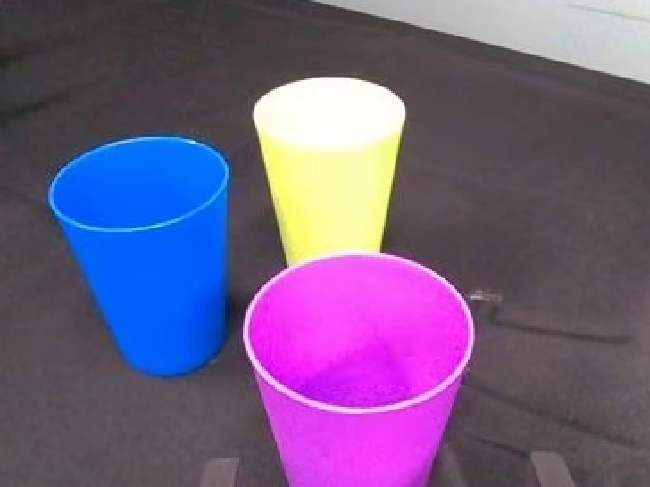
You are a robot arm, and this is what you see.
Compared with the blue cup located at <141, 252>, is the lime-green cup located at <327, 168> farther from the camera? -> Yes.
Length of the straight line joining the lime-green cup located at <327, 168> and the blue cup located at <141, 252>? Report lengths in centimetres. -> 8.0 centimetres.
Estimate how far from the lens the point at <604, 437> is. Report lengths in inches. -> 10.3 inches.
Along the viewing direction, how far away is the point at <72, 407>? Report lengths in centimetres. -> 27.7 centimetres.
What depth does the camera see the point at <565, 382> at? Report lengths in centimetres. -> 28.2 centimetres.
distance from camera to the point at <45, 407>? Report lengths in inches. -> 10.9 inches.
